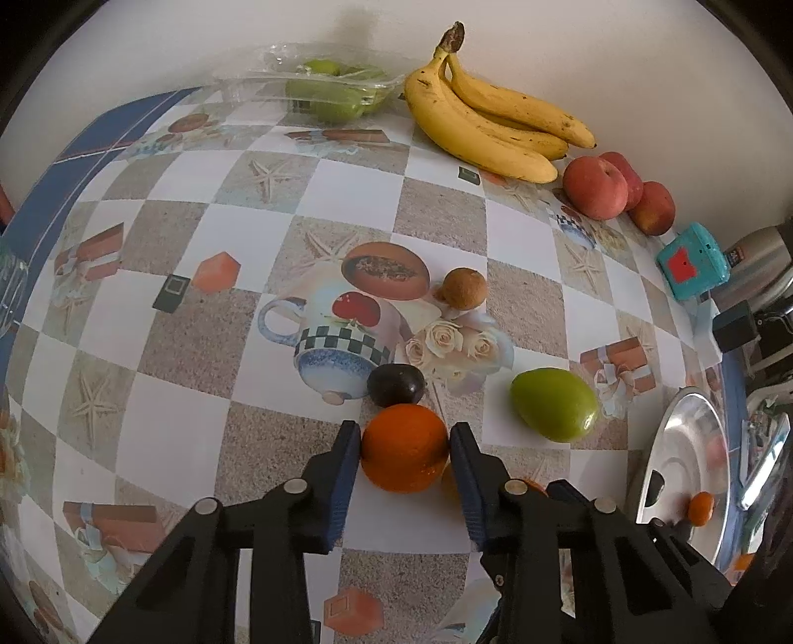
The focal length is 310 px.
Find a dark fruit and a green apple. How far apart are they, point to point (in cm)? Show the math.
Dark fruit: pixel (392, 383), depth ≈ 13.5 cm
Green apple: pixel (551, 399), depth ≈ 14.1 cm
Gap across the image ≈ 8.1 cm
Depth gap = 14.1 - 13.5 = 0.6 cm
Total distance = √(gap across the image² + depth gap²) = √(8.1² + 0.6²) = 8.1 cm
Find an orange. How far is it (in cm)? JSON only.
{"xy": [406, 441], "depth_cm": 11.4}
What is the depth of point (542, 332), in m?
0.19
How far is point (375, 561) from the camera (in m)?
0.12
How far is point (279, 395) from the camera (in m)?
0.14
